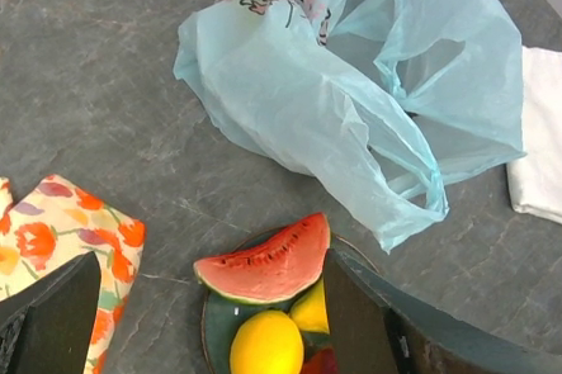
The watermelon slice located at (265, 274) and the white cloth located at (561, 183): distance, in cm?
42.8 centimetres
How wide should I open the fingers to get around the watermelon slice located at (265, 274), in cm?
5.9 centimetres
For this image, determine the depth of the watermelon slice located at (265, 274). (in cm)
48.9 centimetres
